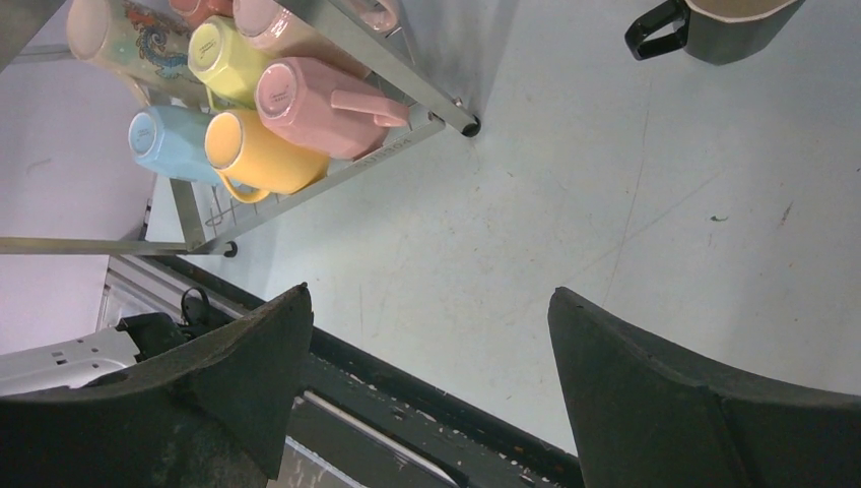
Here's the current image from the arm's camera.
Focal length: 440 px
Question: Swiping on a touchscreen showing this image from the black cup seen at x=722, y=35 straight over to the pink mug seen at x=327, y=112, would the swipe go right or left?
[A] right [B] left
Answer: B

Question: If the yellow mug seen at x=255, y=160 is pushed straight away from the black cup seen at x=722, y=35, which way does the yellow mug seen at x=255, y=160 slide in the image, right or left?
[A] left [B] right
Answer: A

